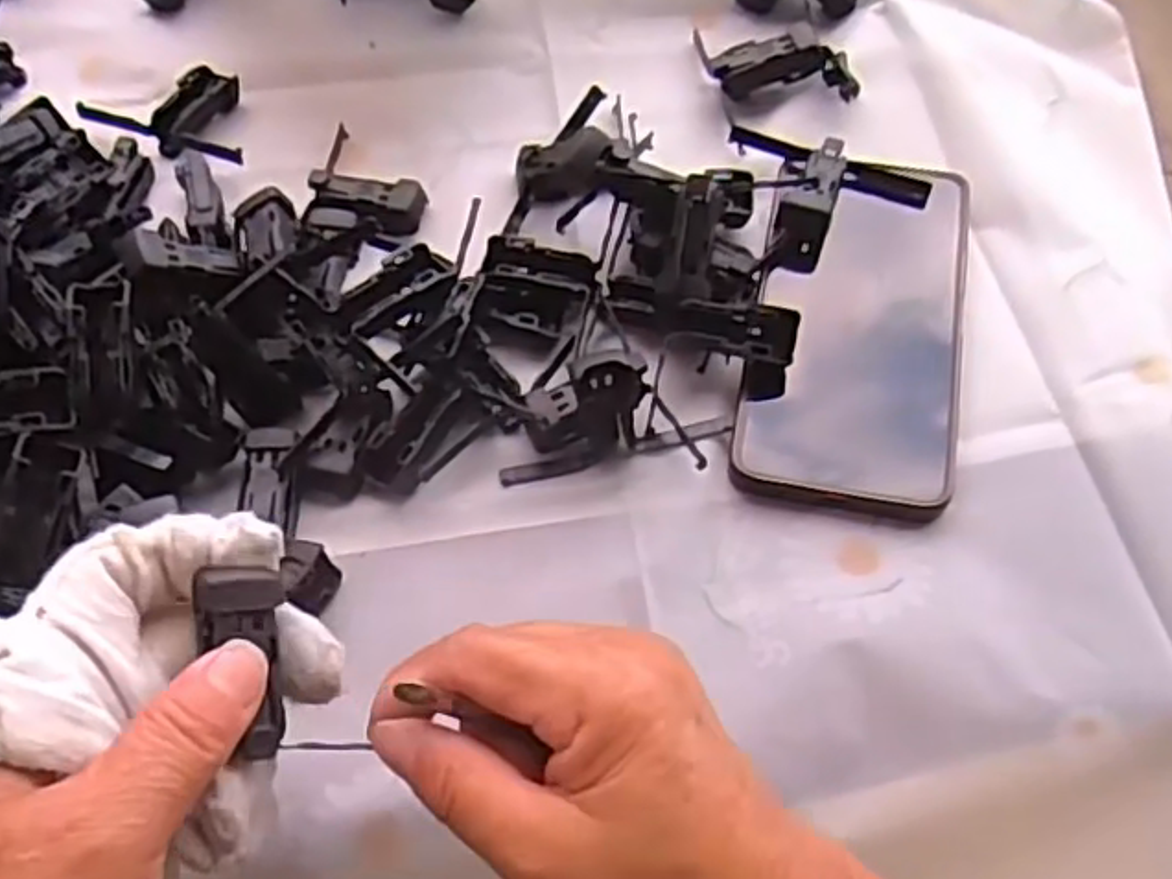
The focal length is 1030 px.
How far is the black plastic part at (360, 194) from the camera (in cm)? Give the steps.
Edge pixels: (312, 170), (416, 232)
Real span ≈ 5.2 cm
Span in pixels = √((416 − 312)² + (232 − 170)²) = 121 px
Depth = focal length × real span / span in pixels = 1030 × 5.2 / 121 = 44.3 cm
